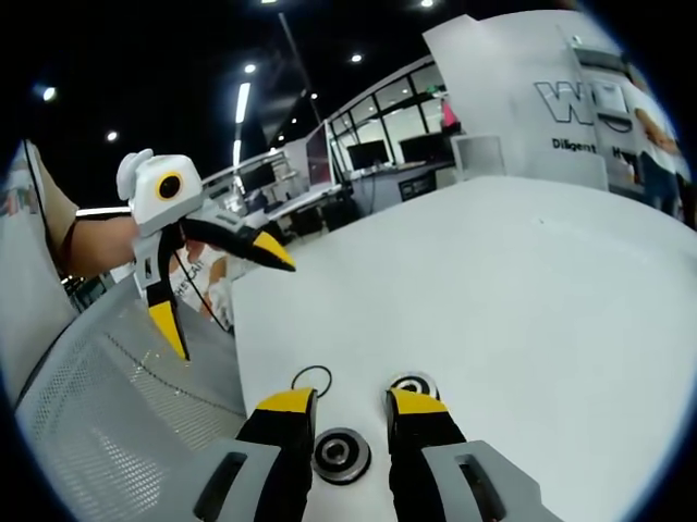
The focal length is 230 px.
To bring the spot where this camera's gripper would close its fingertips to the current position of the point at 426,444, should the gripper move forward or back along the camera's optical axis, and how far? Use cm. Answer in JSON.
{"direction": "back", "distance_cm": 7.4}

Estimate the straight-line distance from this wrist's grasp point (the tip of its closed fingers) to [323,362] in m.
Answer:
0.113

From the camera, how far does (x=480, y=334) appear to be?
0.652 feet

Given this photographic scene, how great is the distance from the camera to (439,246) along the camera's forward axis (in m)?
0.395

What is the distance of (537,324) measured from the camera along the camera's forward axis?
0.580ft

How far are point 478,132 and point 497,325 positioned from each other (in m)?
2.227

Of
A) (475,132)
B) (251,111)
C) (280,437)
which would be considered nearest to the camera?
(280,437)

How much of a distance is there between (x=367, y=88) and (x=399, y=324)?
12.801 feet

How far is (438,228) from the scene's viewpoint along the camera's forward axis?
0.471 meters

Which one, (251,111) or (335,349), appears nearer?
(335,349)

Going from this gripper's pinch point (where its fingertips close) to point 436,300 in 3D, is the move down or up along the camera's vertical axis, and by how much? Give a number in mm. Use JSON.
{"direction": "up", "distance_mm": 31}

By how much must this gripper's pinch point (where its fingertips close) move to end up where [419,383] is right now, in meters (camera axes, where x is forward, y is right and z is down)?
(0.029, 0.048, 0.020)

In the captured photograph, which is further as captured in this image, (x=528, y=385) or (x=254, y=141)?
(x=254, y=141)

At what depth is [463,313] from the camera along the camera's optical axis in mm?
232

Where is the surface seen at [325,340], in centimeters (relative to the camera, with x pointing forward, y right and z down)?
(26.0, -3.0, 7.6)

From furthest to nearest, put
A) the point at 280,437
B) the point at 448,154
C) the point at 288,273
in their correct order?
1. the point at 448,154
2. the point at 288,273
3. the point at 280,437

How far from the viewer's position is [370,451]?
0.420 feet

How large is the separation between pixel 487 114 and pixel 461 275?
2128mm

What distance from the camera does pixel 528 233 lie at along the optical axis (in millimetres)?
342

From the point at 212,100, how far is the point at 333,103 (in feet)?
6.767

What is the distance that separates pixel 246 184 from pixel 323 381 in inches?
133.24

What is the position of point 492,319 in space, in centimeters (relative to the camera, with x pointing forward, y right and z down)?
(20.9, 15.0, 4.7)

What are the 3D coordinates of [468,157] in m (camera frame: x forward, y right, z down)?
(1.433, 0.902, -0.908)

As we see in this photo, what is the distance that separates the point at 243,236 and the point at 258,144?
160.54 inches

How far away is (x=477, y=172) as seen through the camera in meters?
1.462

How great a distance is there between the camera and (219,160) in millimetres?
3244

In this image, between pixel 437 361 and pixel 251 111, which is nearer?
pixel 437 361
